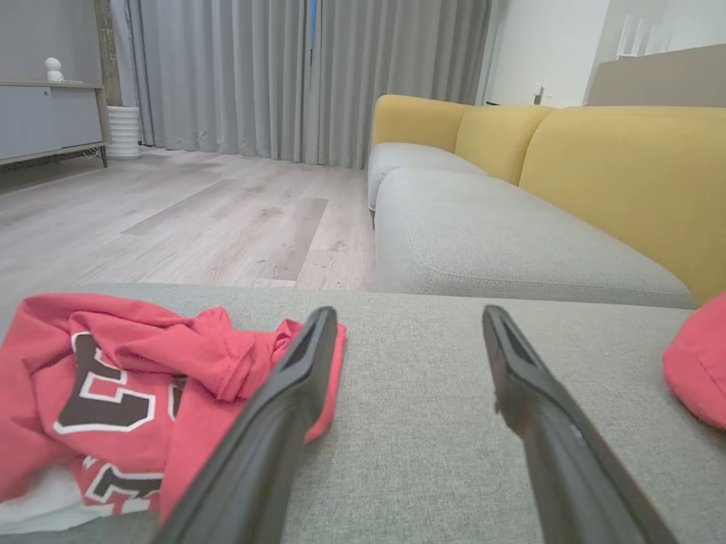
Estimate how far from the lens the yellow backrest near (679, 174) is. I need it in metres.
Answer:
~0.73 m
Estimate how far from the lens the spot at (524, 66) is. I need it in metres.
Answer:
~2.32 m
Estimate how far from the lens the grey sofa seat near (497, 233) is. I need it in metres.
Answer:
~0.71 m
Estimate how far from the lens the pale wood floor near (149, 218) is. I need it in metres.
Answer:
~1.72 m
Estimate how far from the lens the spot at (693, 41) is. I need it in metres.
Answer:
~1.31 m
